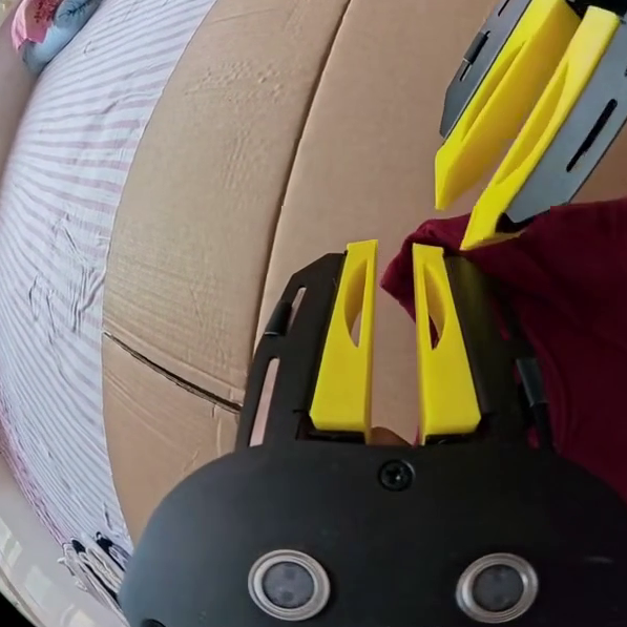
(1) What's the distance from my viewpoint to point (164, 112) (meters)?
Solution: 0.353 meters
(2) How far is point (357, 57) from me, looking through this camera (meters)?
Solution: 0.241 meters
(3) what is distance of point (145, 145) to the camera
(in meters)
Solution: 0.366 meters
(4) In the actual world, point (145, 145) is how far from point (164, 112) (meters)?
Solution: 0.055 meters
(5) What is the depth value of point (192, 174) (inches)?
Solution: 12.9 inches
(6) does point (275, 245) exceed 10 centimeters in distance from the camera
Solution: Yes
